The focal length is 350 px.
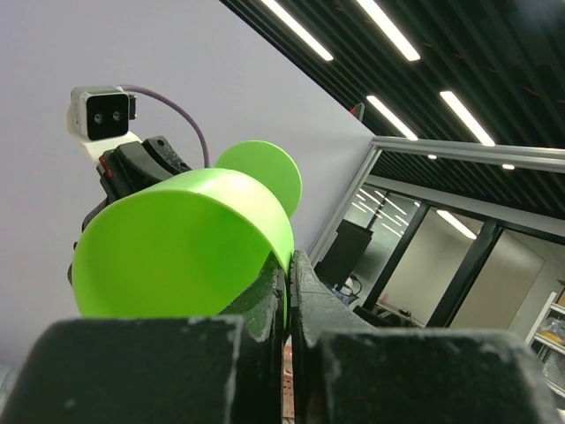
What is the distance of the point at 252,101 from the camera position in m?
0.827

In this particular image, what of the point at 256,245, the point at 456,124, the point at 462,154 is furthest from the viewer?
the point at 456,124

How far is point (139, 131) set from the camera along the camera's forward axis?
72.6 centimetres

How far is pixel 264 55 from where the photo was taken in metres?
0.808

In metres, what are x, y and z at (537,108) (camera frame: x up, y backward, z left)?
(0.709, -2.315, -1.700)

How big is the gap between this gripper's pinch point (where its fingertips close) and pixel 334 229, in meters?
0.896

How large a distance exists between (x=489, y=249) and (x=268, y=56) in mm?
4179

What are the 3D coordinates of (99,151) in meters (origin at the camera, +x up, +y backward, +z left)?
(0.054, -0.301, 0.165)

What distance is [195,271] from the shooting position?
184 millimetres

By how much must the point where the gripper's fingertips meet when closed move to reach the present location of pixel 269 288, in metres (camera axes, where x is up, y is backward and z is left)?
(-0.002, 0.051, 0.006)

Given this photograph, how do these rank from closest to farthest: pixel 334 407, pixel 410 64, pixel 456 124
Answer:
pixel 334 407, pixel 410 64, pixel 456 124

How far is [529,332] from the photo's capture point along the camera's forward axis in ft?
11.756

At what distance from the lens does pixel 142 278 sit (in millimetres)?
166

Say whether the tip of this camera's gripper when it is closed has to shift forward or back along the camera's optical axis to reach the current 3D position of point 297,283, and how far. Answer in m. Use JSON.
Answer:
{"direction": "back", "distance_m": 0.045}

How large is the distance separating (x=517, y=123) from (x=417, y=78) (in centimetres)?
81.9

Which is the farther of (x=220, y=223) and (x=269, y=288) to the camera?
(x=220, y=223)

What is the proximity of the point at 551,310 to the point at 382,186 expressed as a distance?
2.619 metres

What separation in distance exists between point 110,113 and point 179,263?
20.0 cm

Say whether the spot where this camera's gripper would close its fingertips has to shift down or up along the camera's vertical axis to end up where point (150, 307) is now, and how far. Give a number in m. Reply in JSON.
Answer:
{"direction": "down", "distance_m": 0.026}

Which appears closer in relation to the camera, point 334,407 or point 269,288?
point 334,407

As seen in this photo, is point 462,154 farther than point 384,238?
No

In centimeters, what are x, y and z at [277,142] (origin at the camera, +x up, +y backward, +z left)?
(17.9, -88.5, 2.4)

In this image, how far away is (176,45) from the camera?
722mm

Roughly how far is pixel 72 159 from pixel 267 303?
76.1cm

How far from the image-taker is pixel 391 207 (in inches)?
201.98

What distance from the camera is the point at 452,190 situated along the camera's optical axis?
4.500 m

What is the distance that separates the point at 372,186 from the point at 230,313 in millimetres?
5547
